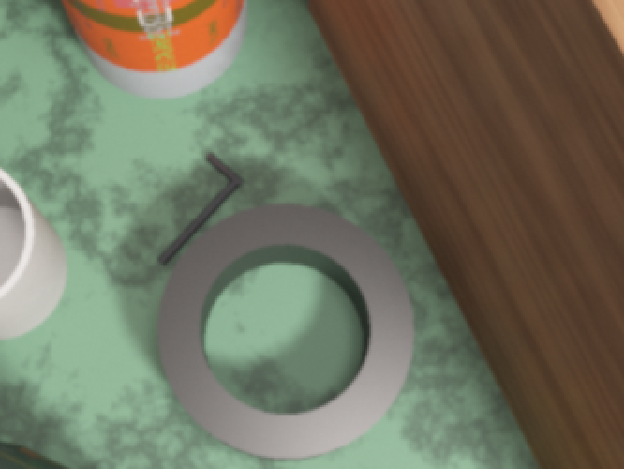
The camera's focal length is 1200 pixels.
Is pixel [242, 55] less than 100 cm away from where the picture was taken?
Yes
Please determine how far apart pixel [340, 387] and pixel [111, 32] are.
~19.9 cm
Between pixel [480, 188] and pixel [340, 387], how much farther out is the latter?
~12.0 cm
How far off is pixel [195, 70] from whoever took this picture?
~57.8 cm
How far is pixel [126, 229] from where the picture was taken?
~59.1 cm
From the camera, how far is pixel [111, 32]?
~52.1 cm
